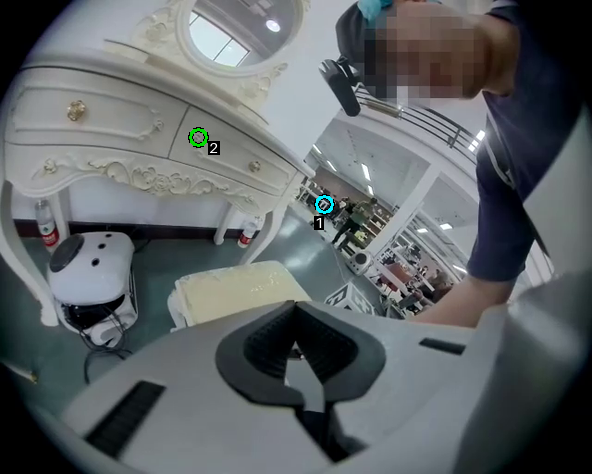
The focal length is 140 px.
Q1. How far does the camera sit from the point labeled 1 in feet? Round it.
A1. Roughly 19 ft from the viewpoint.

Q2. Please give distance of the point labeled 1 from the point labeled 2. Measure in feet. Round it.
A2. 19 ft

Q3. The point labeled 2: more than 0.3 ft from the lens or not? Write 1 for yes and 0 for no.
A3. 1

